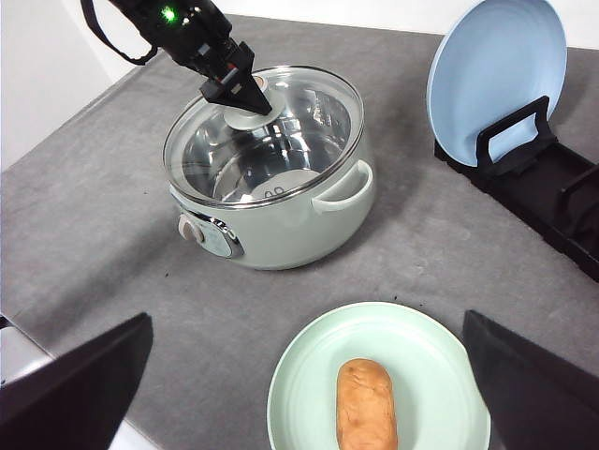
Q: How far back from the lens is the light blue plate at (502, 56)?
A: About 517 millimetres.
